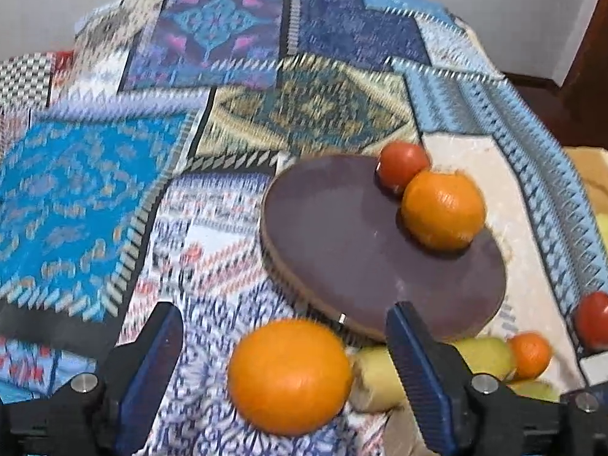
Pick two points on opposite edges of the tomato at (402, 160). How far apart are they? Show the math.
Actual span ≈ 4.6 cm
Opposite edges: (379, 181), (419, 145)
Span in pixels = √((419 - 379)² + (181 - 145)²) = 54 px
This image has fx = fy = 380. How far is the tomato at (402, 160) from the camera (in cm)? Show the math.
Distance from the camera = focal length × actual span / span in pixels = 380 × 4.6 / 54 = 32.4 cm
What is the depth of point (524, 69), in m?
1.77
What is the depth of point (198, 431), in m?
0.17
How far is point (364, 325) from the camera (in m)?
0.21
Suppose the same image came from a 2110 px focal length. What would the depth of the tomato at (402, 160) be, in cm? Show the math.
Distance from the camera = focal length × actual span / span in pixels = 2110 × 4.6 / 54 = 179.7 cm
